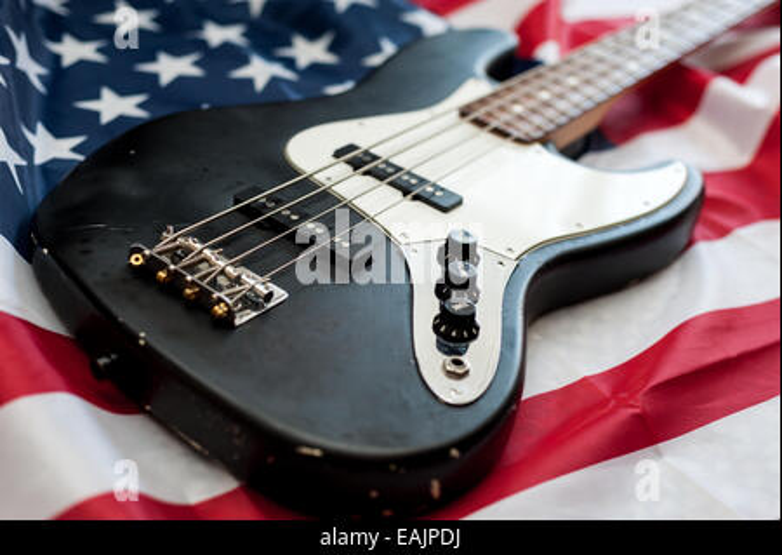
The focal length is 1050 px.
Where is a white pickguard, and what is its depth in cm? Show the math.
Pixel: (489, 209)
Opposite edges: (287, 157), (666, 202)
Size in pixels = √((666 - 287)² + (202 - 157)²) = 382 px
Physical size ≈ 25.1 cm
Distance = focal length × physical size / size in pixels = 1050 × 25.1 / 382 = 69.0 cm
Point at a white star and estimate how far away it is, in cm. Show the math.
Pixel: (115, 105)
Opposite edges: (75, 105), (148, 113)
Size in pixels = √((148 - 75)² + (113 - 105)²) = 73 px
Physical size ≈ 5.7 cm
Distance = focal length × physical size / size in pixels = 1050 × 5.7 / 73 = 82.0 cm
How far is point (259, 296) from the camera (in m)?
0.565
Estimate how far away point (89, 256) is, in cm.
58.1
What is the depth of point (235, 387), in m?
0.527
